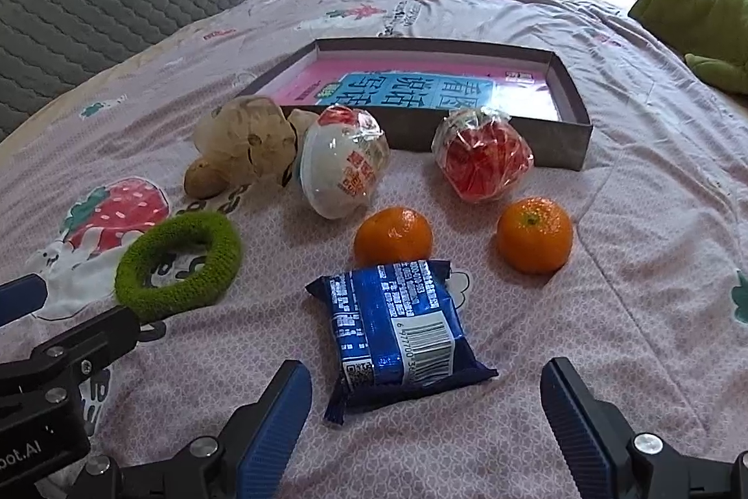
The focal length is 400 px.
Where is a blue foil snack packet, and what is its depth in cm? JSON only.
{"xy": [402, 344], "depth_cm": 14.7}
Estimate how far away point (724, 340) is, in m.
0.17
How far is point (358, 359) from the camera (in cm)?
14.1
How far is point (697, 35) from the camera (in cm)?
55.5
